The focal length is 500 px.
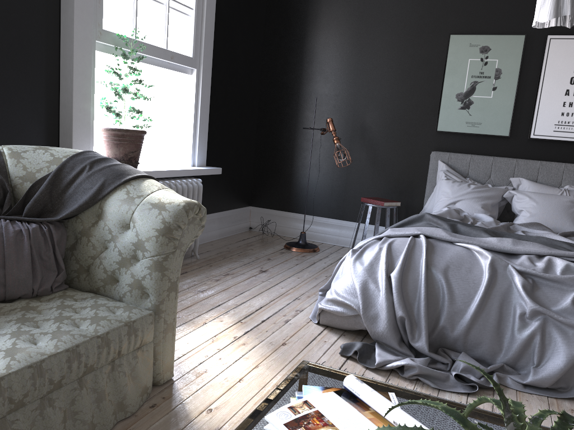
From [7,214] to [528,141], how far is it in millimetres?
5022

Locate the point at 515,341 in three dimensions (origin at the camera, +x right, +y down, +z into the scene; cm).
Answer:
(136, 70, 295)

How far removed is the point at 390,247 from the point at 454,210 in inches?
44.7

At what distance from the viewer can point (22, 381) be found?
1761 mm

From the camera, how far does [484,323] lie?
3.05m

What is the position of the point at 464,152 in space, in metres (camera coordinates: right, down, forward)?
(2.02, -0.82, 5.65)

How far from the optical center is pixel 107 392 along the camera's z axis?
2140 mm

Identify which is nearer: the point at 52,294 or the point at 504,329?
the point at 52,294

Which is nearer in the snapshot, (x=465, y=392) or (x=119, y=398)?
(x=119, y=398)

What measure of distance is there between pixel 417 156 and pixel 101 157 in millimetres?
4071

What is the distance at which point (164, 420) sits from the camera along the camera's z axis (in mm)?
2244

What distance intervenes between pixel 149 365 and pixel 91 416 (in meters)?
0.42

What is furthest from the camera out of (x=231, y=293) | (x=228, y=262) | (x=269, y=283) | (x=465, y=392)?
(x=228, y=262)

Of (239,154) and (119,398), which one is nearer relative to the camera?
(119,398)

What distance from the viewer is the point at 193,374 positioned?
2685mm

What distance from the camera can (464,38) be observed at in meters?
5.46

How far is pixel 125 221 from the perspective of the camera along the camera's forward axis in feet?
8.24

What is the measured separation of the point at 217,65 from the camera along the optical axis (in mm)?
5565

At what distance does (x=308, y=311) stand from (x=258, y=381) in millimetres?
1212

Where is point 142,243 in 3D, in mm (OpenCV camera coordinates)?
(-711, 90, 2440)

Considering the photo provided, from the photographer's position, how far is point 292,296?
13.7 ft

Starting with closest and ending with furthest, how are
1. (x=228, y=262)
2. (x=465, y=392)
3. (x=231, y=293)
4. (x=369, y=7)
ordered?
(x=465, y=392)
(x=231, y=293)
(x=228, y=262)
(x=369, y=7)

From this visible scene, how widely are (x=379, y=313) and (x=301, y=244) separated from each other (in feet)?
9.11
